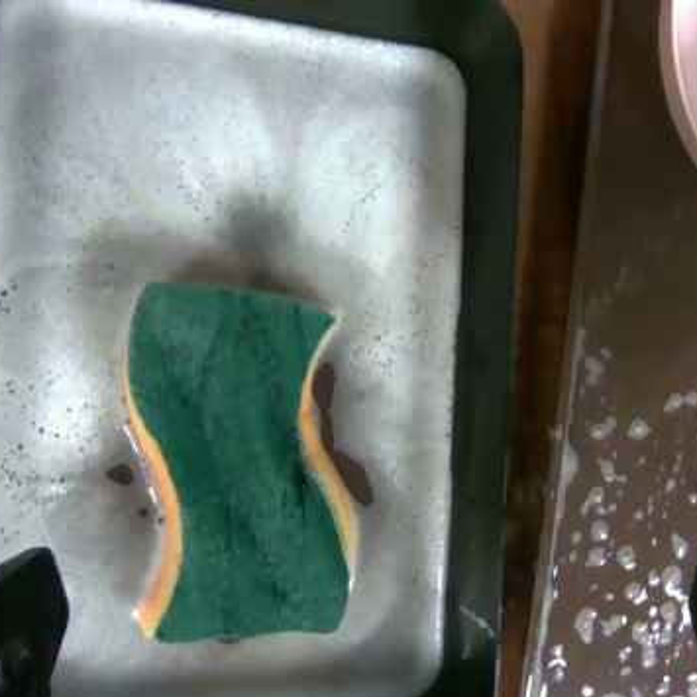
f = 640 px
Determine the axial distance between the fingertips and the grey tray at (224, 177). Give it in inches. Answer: Roughly 6.7 in
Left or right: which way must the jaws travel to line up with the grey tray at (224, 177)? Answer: Left
